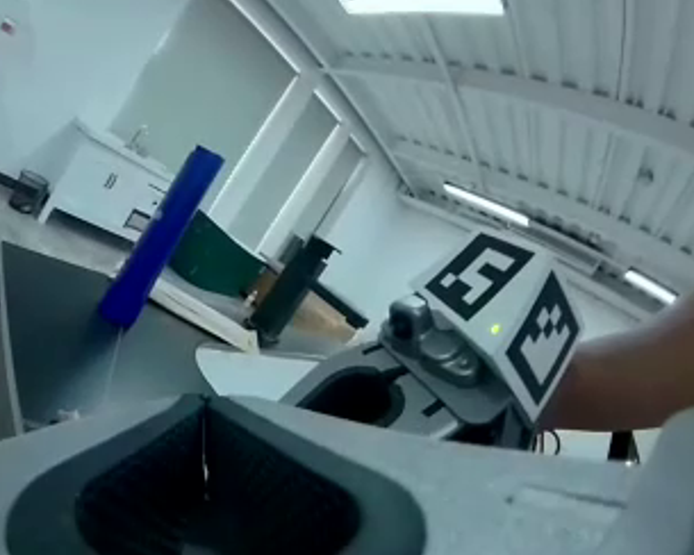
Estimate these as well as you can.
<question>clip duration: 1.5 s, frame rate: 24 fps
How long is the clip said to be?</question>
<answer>The clip is said to be 1.5 s long.</answer>
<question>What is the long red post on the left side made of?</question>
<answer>The long post there is blue, not red; its material isn't clear.</answer>
<question>distance camera pixel [251, 108]
In meters, please. Digits only.</question>
<answer>3.34</answer>
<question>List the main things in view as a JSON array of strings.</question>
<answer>["gripper", "block with printed markers", "arm", "long upright object", "cabinet", "waste bin", "ceiling lights", "wall"]</answer>
<question>Let me know whether pixel [381, 283] is farther from the camera than 2.9 m. True or false?</question>
<answer>true</answer>
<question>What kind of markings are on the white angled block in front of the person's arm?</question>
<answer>Black and white square marker patterns</answer>
<question>Camera-wise, pixel [519, 137] or the point near [158, 237], which is closer?</question>
<answer>point near [158, 237]</answer>
